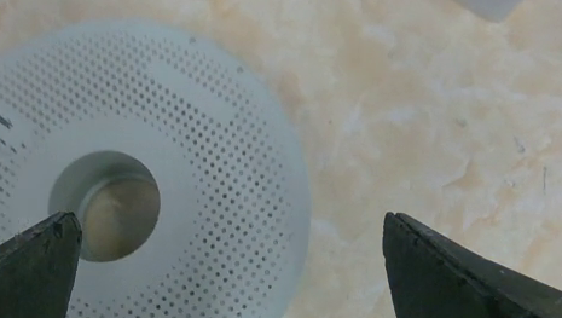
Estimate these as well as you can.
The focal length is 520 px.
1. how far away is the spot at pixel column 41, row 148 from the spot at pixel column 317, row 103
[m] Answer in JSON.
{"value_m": 0.170}
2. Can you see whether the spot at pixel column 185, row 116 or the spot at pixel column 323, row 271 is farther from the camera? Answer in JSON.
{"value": "spot at pixel column 323, row 271"}
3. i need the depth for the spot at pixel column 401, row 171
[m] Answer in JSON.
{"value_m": 0.330}
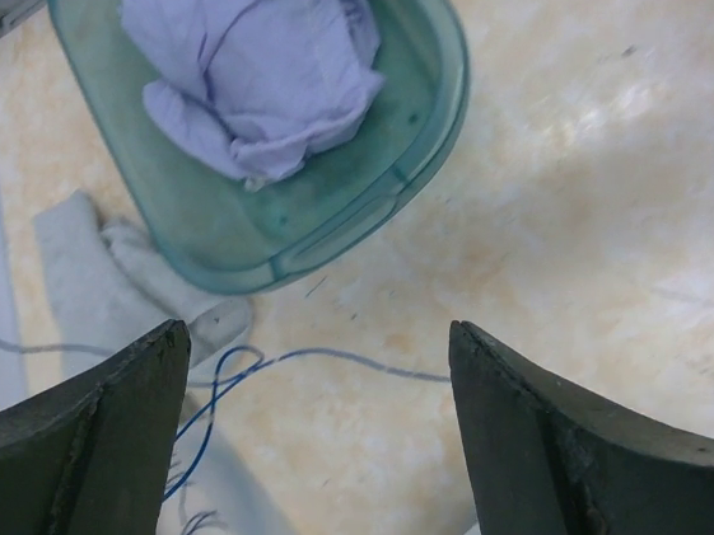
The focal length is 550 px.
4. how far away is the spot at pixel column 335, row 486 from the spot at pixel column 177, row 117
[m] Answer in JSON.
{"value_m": 0.315}
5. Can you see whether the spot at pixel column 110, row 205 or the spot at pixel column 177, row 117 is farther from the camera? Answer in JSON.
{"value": "spot at pixel column 110, row 205"}
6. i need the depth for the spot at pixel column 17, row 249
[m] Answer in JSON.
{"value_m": 0.581}
